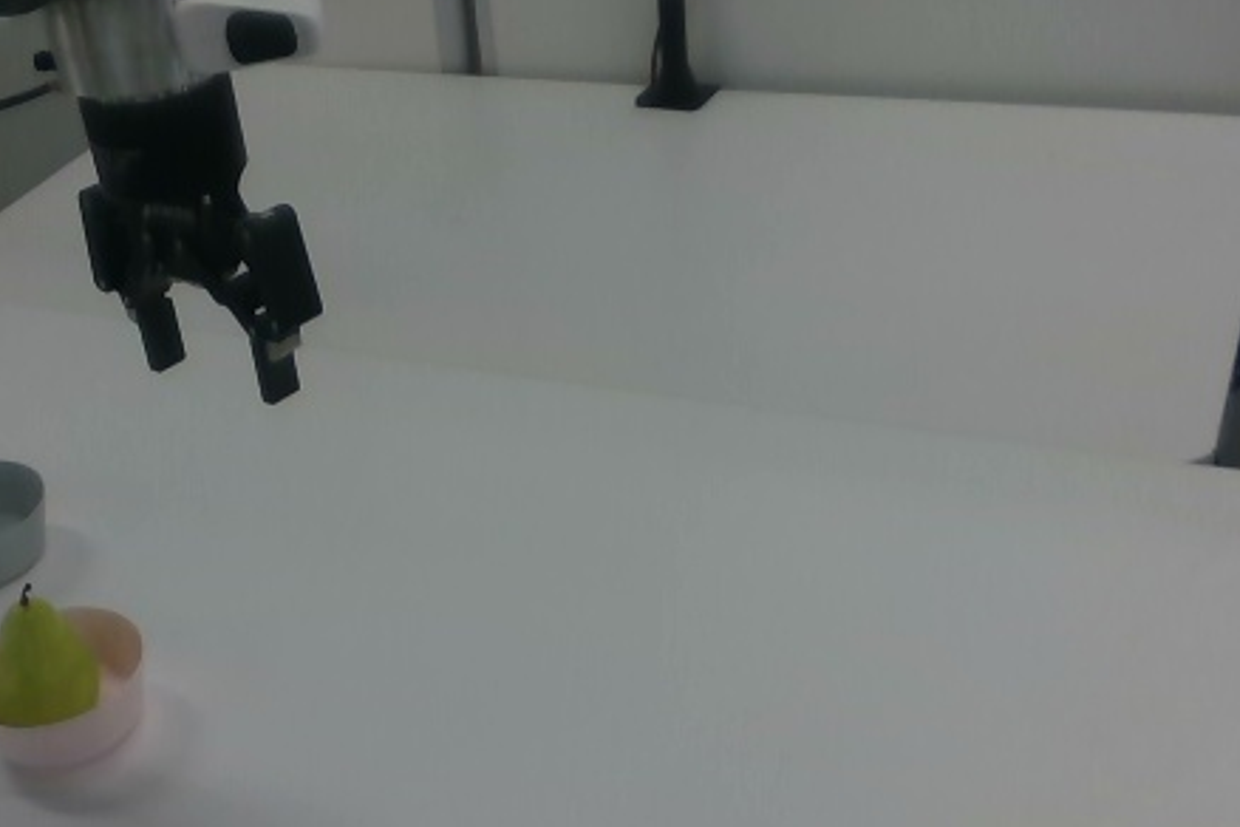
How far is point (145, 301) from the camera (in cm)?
92.4
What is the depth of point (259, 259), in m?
0.83
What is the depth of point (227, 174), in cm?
84.0
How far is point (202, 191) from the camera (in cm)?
83.3
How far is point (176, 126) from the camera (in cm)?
81.6
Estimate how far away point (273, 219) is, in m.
0.83
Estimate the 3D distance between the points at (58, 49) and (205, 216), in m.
0.10
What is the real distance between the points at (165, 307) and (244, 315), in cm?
9.2
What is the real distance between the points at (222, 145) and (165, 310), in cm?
12.9
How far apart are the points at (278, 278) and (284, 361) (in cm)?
5.2
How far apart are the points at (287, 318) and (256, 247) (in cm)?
3.8
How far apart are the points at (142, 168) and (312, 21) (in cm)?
10.8
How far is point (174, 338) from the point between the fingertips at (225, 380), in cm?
4.6
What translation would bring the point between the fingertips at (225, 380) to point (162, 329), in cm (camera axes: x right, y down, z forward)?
-3.6, -2.8, 1.8
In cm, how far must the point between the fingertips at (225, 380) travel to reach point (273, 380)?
5.1
